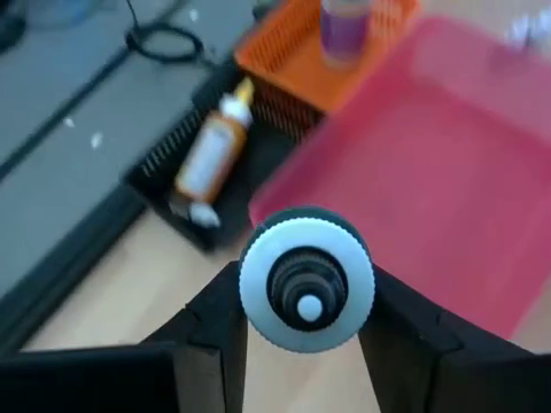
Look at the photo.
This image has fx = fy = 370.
the point at (x=532, y=146) ↔ the small white bottle at (x=308, y=279) distance: 35.6 centimeters
the point at (x=98, y=57) range from camera: 157.1 centimeters
depth at the small white bottle at (x=308, y=279): 7.2 centimeters
camera-to-point at (x=203, y=99) distance: 33.1 centimeters
which farther the point at (x=532, y=146) or the point at (x=536, y=267): the point at (x=532, y=146)
viewer distance to the point at (x=232, y=230): 33.4 centimeters
distance camera to the point at (x=39, y=99): 152.4 centimeters
